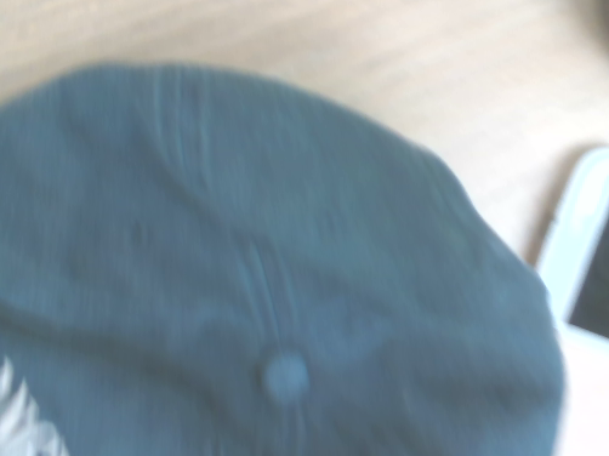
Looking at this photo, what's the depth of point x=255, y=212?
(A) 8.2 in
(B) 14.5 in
A
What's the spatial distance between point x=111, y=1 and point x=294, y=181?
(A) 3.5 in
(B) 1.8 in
A
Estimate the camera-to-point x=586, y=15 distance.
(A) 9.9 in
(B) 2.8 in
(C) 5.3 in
A
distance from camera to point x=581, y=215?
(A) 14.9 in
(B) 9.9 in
B
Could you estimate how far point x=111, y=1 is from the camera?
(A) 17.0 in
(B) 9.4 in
B
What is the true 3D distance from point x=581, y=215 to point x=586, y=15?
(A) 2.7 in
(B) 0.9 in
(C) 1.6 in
A
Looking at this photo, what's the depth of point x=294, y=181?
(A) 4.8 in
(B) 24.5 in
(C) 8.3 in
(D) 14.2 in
C
